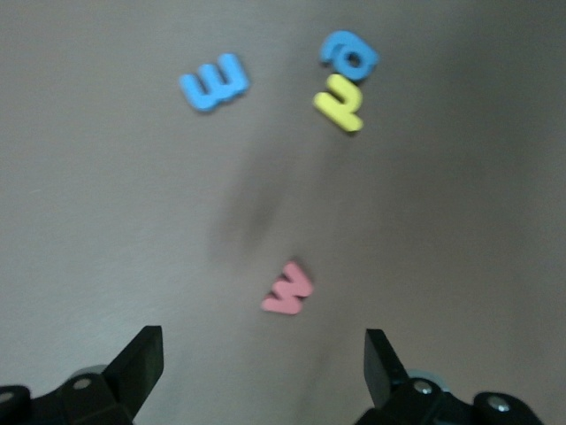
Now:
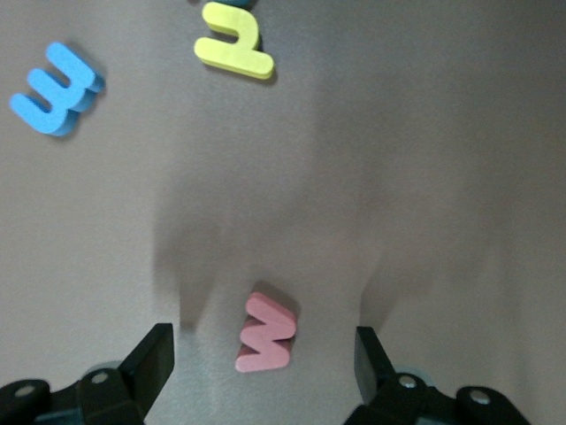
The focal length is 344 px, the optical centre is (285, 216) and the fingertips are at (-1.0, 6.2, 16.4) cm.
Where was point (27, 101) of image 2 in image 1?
[193, 82]
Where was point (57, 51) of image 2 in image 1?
[228, 60]
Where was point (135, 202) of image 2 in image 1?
[228, 173]
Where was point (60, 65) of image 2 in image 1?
[227, 69]
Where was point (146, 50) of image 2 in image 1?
[282, 84]
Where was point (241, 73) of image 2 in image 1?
[337, 123]
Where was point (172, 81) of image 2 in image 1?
[290, 109]
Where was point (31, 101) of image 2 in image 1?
[196, 83]
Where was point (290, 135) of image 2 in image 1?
[350, 171]
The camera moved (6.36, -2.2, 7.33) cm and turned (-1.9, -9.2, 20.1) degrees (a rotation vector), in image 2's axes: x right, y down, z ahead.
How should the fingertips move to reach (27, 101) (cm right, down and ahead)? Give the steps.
Match in image 1: (193, 82)
Lens distortion: small
Without the rotation = (193, 82) rotated by (1.9, 9.2, -20.1) degrees = (208, 104)
Parallax in x = 208 - 27 = 181 px
Pixels from centre = 208 - 285 = -77 px
Depth = (focal length * move right - pixels from centre * move ahead) / parallax = (344 * 6.36 - (-77) * 7.33) / 181 = (2187.84 - (-564.41)) / 181 = 2752.25 / 181 = 15.2 cm
Right of the camera = (x - centre x) * depth / focal length = (27 - 285) * 15.2 / 344 = -11.4 cm
Down from the camera = (y - centre y) * depth / focal length = (101 - 216) * 15.2 / 344 = -5.1 cm
From the fingertips = (right, down, depth) - fingertips = (-11.4, -5.1, 15.2) - (-1.0, 6.2, 16.4) = (-10.4, -11.3, -1.2) cm
Would the fingertips close on that exact spot? no
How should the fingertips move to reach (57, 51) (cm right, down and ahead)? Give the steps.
Match in image 1: (228, 60)
Lens distortion: small
Without the rotation = (228, 60) rotated by (1.9, 9.2, -20.1) degrees = (231, 70)
Parallax in x = 231 - 57 = 174 px
Pixels from centre = 231 - 285 = -54 px
Depth = (focal length * move right - pixels from centre * move ahead) / parallax = (344 * 6.36 - (-54) * 7.33) / 174 = (2187.84 - (-395.82)) / 174 = 2583.66 / 174 = 14.8 cm
Right of the camera = (x - centre x) * depth / focal length = (57 - 285) * 14.8 / 344 = -9.8 cm
Down from the camera = (y - centre y) * depth / focal length = (51 - 216) * 14.8 / 344 = -7.1 cm
From the fingertips = (right, down, depth) - fingertips = (-9.8, -7.1, 14.8) - (-1.0, 6.2, 16.4) = (-8.8, -13.3, -1.6) cm
Would the fingertips close on that exact spot? no
